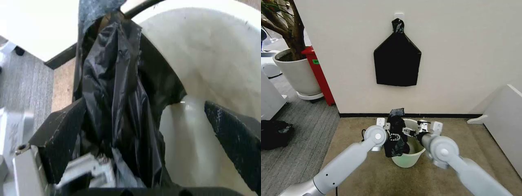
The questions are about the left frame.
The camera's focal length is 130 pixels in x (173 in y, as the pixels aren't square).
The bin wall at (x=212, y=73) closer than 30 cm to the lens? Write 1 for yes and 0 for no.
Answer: 1
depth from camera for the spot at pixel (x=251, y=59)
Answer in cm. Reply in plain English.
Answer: The spot at pixel (x=251, y=59) has a depth from the camera of 15 cm.
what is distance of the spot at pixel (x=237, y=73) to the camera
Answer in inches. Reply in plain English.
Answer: The range from the camera to the spot at pixel (x=237, y=73) is 7 in.
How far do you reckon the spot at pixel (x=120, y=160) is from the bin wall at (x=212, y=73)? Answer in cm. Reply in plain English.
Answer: The real-world distance between the spot at pixel (x=120, y=160) and the bin wall at (x=212, y=73) is approximately 19 cm.
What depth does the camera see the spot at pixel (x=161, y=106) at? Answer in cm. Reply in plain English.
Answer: The z-distance from the camera to the spot at pixel (x=161, y=106) is 40 cm.
